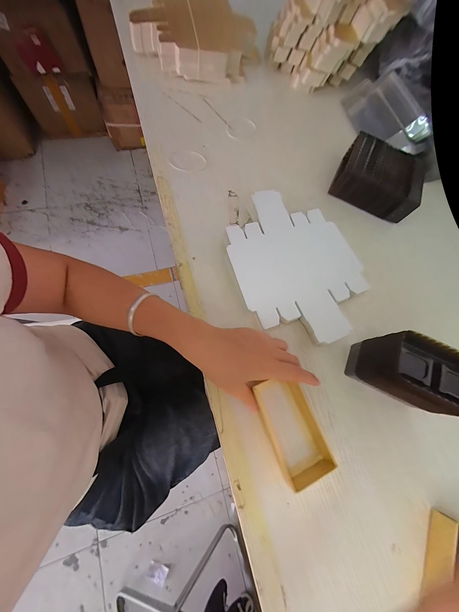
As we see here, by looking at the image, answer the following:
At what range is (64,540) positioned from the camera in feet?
2.43

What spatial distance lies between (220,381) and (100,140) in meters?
1.55

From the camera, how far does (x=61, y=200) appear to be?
1.13m

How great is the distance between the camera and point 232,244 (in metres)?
0.32

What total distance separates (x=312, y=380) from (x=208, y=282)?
0.19 meters

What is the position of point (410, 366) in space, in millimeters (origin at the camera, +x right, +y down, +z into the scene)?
(202, 68, 248)

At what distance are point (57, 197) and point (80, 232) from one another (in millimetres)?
230

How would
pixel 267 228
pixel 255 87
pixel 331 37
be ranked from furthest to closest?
pixel 255 87
pixel 331 37
pixel 267 228

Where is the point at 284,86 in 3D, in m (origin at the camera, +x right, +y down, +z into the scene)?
(0.126, -0.502, 0.506)

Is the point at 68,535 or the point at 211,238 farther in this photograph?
the point at 68,535

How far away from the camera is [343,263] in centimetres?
34.2

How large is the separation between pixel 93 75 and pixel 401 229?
1.49 m

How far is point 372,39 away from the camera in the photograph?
1.399 feet

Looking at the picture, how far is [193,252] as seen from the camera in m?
0.34

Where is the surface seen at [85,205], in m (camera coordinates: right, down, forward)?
(-0.735, -0.515, 1.135)

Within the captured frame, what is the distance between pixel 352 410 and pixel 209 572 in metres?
0.92

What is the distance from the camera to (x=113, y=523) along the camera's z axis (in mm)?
374

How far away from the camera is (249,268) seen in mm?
320

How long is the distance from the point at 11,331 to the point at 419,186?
1.933ft

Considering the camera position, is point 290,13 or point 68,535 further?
point 68,535

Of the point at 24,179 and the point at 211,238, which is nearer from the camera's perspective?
the point at 211,238

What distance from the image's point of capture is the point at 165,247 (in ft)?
3.71

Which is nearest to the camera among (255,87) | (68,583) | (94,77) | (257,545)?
(257,545)
